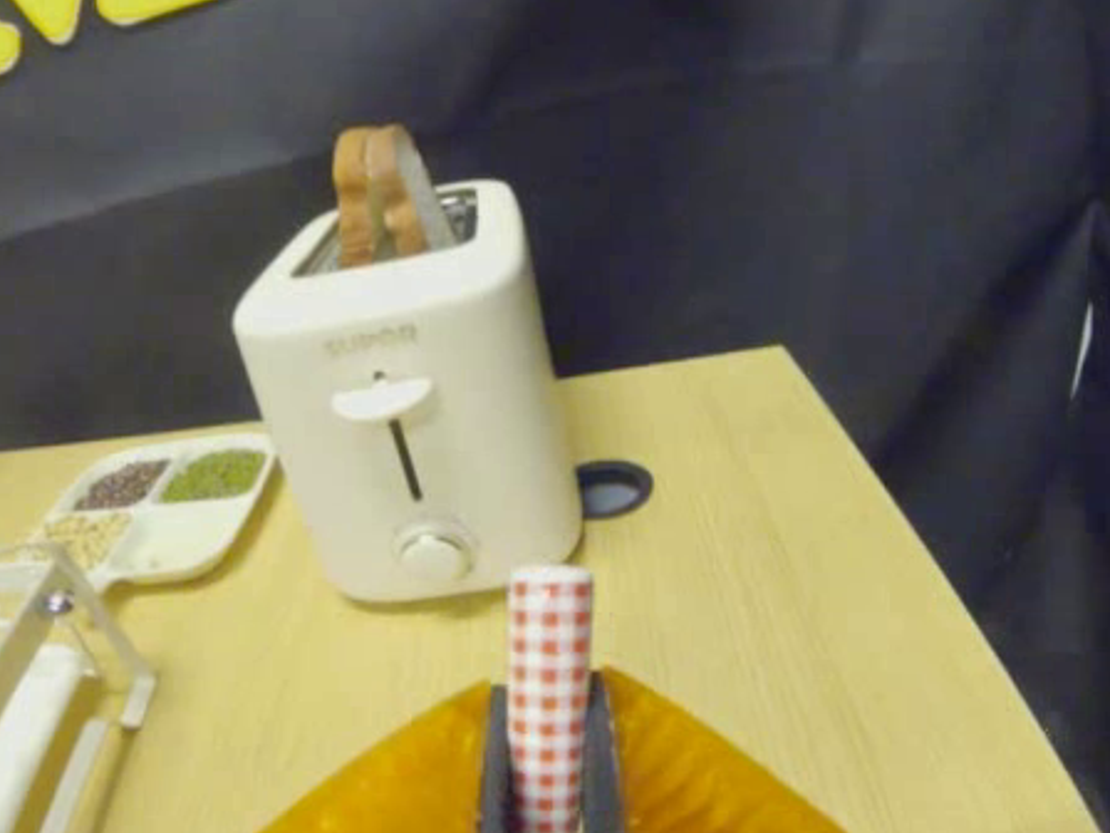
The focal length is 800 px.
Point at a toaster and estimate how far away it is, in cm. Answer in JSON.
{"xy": [392, 345], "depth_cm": 29.4}
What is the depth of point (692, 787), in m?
0.102
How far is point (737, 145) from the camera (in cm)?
60.7
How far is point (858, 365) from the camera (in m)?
0.693
